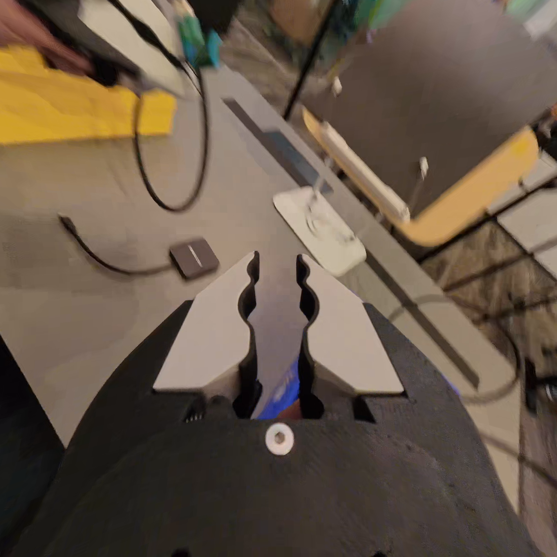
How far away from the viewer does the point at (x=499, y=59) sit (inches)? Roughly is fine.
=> 16
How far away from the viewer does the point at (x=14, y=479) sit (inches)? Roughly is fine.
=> 10
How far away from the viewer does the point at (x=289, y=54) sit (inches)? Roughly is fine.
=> 128
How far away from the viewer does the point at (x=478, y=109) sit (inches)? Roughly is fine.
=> 15
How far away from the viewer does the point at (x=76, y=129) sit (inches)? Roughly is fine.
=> 15
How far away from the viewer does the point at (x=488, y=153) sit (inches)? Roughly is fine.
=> 15
